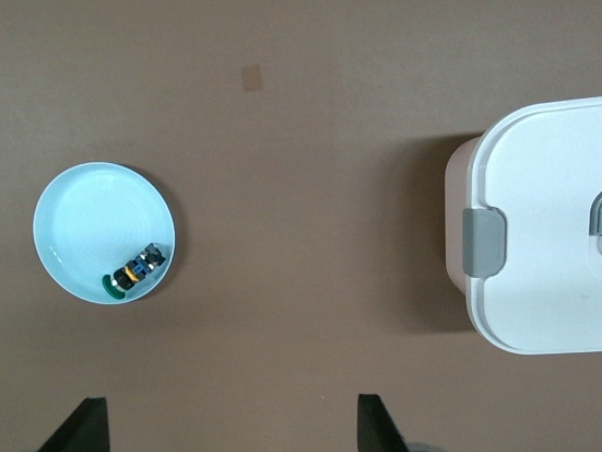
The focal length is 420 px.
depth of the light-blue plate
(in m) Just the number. 0.555
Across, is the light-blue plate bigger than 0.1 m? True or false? true
